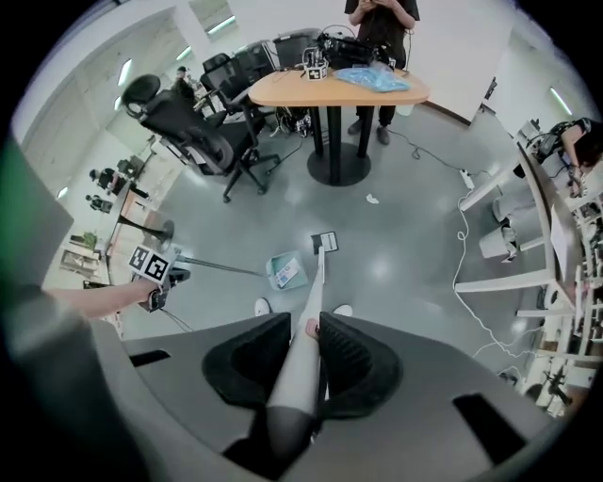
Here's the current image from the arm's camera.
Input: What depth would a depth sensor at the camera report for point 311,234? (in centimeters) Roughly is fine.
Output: 107
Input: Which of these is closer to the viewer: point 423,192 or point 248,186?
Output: point 423,192
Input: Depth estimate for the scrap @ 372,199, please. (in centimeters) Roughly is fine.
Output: 107
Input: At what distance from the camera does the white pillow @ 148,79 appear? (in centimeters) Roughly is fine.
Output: Not visible
